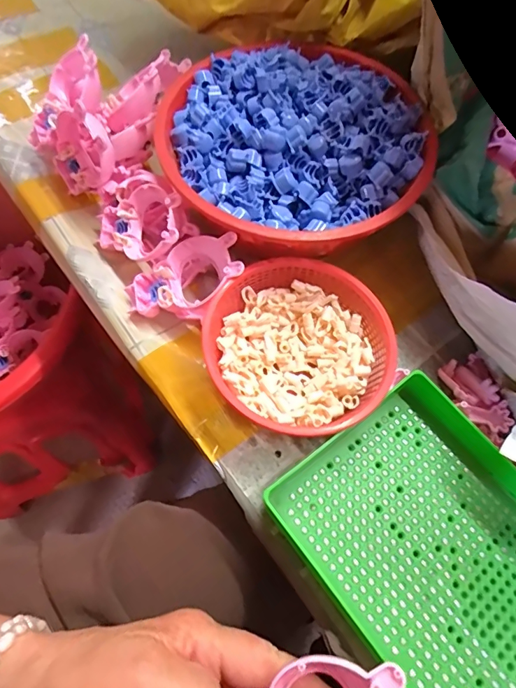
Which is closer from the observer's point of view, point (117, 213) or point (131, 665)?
point (131, 665)

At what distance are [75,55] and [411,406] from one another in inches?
16.19

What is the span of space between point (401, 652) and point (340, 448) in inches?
4.93

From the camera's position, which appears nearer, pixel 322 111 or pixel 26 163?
pixel 322 111

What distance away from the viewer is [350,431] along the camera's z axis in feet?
1.069

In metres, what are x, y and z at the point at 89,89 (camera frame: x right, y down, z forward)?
(-0.141, -0.214, 0.370)

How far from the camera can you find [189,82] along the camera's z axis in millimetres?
384

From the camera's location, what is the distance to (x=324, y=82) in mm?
373

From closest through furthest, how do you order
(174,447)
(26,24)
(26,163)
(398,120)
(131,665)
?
(131,665), (398,120), (26,163), (26,24), (174,447)

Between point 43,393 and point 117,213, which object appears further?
point 43,393

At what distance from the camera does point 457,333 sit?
0.382 metres

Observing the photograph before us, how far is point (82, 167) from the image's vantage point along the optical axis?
1.287ft

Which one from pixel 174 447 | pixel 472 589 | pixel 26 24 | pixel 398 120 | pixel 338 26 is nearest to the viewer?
pixel 472 589

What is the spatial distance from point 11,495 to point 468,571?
0.787 m

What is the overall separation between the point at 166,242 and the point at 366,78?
0.225 metres

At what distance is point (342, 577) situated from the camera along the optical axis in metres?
0.281

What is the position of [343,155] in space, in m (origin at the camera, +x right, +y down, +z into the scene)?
(0.068, -0.150, 0.351)

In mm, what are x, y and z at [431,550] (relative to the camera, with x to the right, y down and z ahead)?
(115, 136, 291)

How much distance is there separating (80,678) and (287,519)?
145 mm

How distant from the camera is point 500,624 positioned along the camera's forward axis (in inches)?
10.82

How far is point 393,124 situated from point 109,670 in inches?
15.73

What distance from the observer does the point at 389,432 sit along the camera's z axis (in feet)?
1.075

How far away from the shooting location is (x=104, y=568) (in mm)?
334
